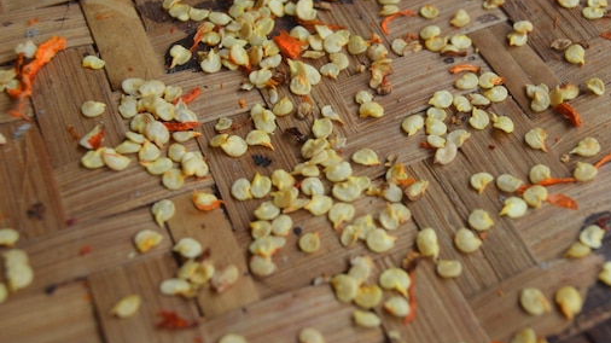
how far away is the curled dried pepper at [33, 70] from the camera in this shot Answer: 178 millimeters
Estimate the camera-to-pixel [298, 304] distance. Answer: 159 millimeters
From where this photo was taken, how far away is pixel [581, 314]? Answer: 158 millimeters
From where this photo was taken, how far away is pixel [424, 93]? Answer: 181 millimeters
